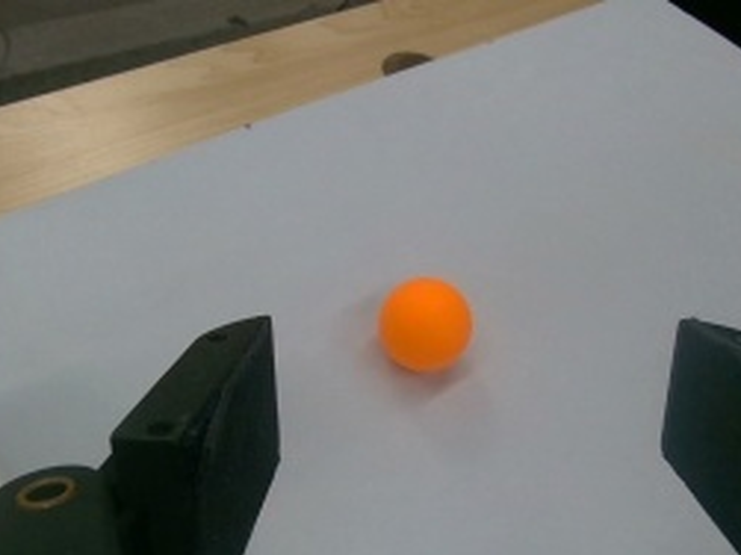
Q1. Estimate the distance between the camera and the orange ball.
[1] 16.6 cm [2] 26.5 cm [3] 10.4 cm
A1. 2

Q2. How wide is the orange ball, for grasping purposes?
[1] 3.8 cm [2] 2.0 cm [3] 7.2 cm [4] 1.1 cm
A2. 1

